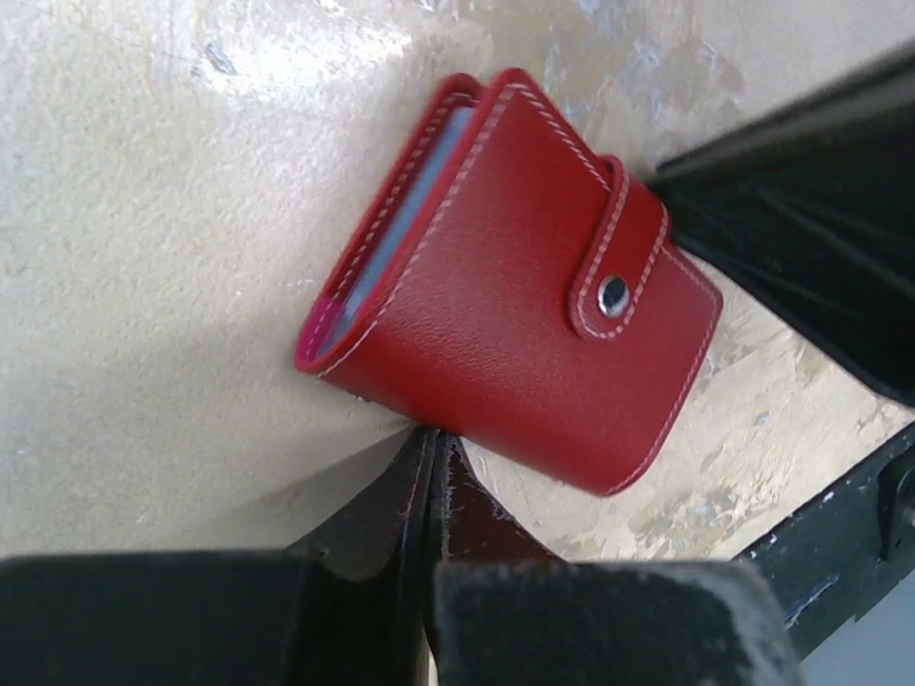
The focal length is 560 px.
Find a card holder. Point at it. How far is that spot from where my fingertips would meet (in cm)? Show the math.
Where the fingertips would meet: at (435, 439), depth ≈ 14.8 cm
Card holder: at (516, 303), depth ≈ 12.2 cm
Forward = object depth - fingertip depth = 12.2 - 14.8 = -2.6 cm
Right of the fingertips ≈ 1.9 cm
Down from the fingertips ≈ -3.4 cm
Distance = √(forward² + right² + down²) = √((-2.6)² + 1.9² + (-3.4)²) = 4.7 cm
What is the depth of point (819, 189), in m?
0.108
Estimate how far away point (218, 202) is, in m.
0.109
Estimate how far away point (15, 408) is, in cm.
10.4
